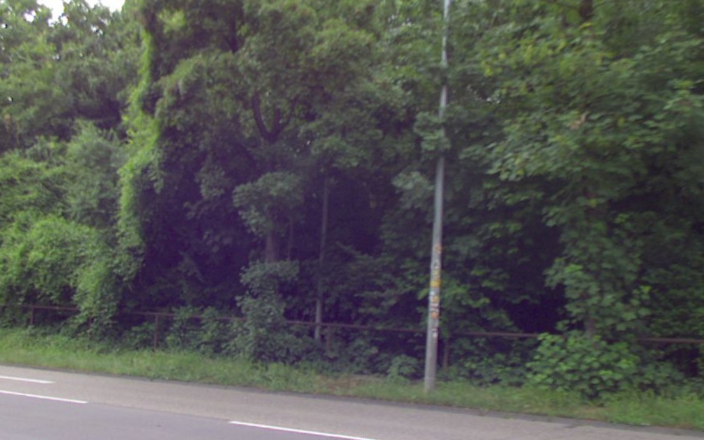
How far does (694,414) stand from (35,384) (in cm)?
1017

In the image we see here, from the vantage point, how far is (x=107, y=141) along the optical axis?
20722mm

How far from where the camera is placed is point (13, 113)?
28955mm

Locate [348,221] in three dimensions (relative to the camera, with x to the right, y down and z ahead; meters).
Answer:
(-0.12, 0.04, 18.20)

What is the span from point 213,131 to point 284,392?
7.24 m

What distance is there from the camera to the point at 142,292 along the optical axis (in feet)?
66.5

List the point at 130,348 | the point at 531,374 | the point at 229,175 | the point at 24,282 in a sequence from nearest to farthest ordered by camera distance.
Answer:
the point at 531,374
the point at 229,175
the point at 130,348
the point at 24,282

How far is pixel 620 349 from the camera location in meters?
13.1

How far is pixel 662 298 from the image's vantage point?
45.4 feet

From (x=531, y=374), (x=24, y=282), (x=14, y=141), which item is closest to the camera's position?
(x=531, y=374)

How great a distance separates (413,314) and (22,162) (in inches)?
558

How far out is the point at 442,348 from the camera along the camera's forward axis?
16226 mm

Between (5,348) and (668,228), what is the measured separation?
1553 cm

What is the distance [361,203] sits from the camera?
61.9 ft

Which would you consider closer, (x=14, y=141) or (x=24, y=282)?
(x=24, y=282)

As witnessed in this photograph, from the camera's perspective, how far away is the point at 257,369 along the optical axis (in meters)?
15.9

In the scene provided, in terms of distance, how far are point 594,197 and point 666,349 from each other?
2.79m

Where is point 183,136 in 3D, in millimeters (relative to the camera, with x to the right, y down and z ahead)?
(-3774, -1813, 18999)

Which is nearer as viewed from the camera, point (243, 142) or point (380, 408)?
point (380, 408)

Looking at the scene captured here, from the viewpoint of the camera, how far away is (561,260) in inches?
540

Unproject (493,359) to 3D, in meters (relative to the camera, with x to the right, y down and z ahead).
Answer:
(2.36, 2.32, 15.09)

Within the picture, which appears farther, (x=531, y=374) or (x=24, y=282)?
(x=24, y=282)

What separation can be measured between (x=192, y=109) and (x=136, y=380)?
5050 mm
